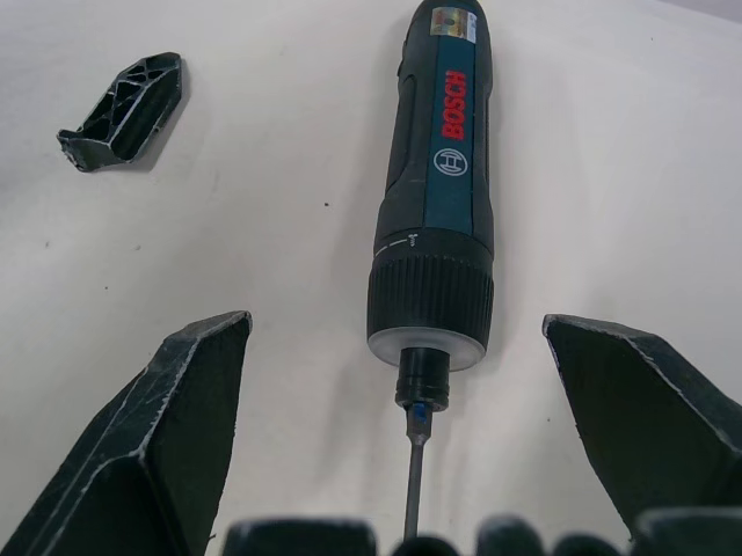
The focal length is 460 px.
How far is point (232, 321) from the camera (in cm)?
9.2
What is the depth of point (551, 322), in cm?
10.4
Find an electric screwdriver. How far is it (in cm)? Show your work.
Location: (434, 243)
Opposite edges: (372, 268), (490, 268)
Size in pixels = 490 − 372 = 118 px
Actual size ≈ 3.6 cm
Depth = focal length × actual size / size in pixels = 460 × 3.6 / 118 = 14.0 cm
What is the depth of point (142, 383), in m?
0.066
